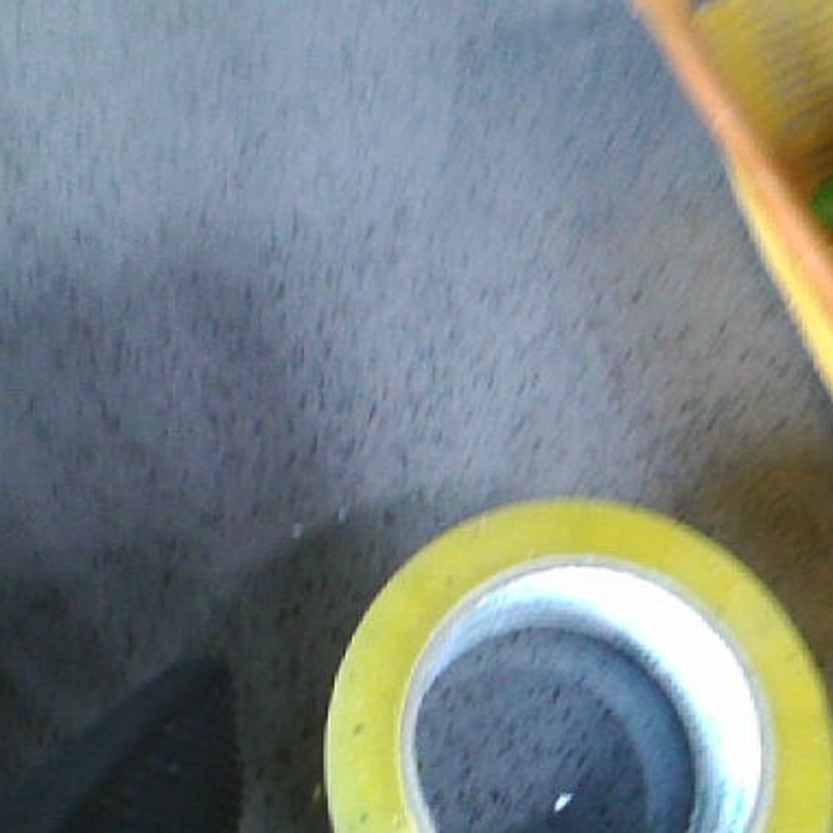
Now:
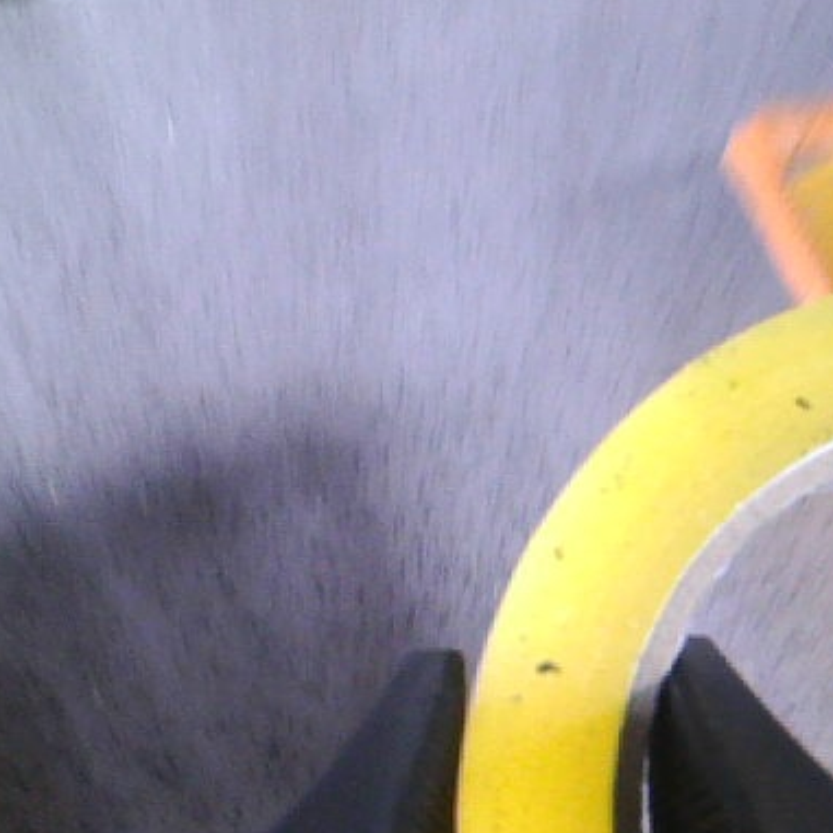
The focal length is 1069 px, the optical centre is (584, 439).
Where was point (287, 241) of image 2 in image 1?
[167, 79]
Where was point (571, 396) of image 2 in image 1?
[476, 234]
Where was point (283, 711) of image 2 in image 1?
[176, 541]
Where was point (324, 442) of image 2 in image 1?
[213, 277]
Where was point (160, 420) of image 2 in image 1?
[31, 255]
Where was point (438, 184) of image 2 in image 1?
[328, 27]
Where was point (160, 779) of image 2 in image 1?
[42, 609]
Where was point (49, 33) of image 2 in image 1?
out of view
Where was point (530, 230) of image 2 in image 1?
[427, 73]
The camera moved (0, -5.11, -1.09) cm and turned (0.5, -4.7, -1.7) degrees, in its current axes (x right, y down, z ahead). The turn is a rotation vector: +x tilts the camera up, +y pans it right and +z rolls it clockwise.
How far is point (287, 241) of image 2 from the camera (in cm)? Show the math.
Same point in image 1: (167, 79)
Lens distortion: small
Without the rotation = (167, 79) rotated by (-0.5, 4.7, 1.7) degrees = (276, 88)
Parallax in y = 88 - 241 = -153 px
Pixels from centre = 88 - 439 = -351 px
Depth = (focal length * move down - pixels from centre * move ahead) / parallax = (1069 * (-5.11) - (-351) * (-1.09)) / (-153) = (-5462.59 - 382.59) / (-153) = -5845.18 / (-153) = 38.2 cm
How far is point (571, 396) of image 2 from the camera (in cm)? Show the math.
Same point in image 1: (476, 234)
Lens distortion: small
Without the rotation = (476, 234) rotated by (-0.5, 4.7, 1.7) degrees = (570, 243)
Parallax in y = 243 - 396 = -153 px
Pixels from centre = 243 - 439 = -196 px
Depth = (focal length * move down - pixels from centre * move ahead) / parallax = (1069 * (-5.11) - (-196) * (-1.09)) / (-153) = (-5462.59 - 213.64) / (-153) = -5676.23 / (-153) = 37.1 cm
